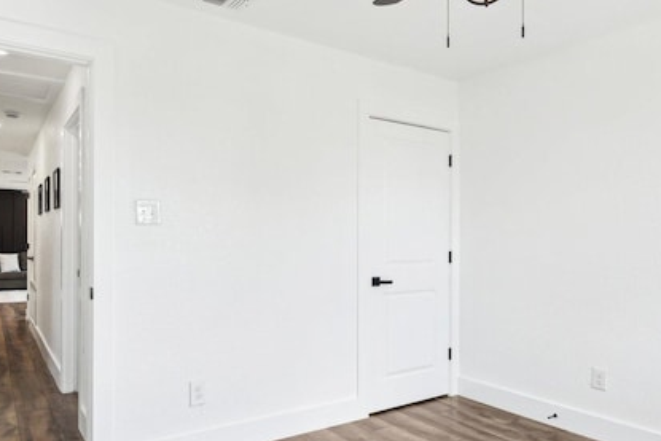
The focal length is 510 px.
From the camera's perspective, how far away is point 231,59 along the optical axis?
302 cm

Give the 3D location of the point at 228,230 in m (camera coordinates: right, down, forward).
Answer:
(-0.60, 0.06, 2.97)

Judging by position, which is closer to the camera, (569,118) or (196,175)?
(196,175)

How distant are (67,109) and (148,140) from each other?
4.63ft

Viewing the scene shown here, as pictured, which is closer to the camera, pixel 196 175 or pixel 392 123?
pixel 196 175

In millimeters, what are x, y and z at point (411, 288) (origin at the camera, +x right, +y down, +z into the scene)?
(600, 516, 3844)

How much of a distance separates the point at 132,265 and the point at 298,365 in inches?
48.4

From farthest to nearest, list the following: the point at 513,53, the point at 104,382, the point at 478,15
the point at 513,53 > the point at 478,15 > the point at 104,382

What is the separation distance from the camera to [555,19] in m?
3.07

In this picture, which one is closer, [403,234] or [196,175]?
[196,175]

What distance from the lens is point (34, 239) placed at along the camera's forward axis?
6246 mm

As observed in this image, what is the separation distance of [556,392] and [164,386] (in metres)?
2.52

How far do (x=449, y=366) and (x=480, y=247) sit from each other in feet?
3.19

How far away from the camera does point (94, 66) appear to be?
2562mm

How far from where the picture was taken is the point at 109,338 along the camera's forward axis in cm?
252

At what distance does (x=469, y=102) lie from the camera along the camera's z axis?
162 inches

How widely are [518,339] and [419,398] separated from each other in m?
0.84

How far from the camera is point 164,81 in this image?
109 inches

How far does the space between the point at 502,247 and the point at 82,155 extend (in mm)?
2897

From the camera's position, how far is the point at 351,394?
3.45 meters

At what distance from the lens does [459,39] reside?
333 cm

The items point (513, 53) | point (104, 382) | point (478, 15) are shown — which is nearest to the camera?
point (104, 382)

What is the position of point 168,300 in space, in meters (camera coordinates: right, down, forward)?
(-0.88, 0.43, 2.72)
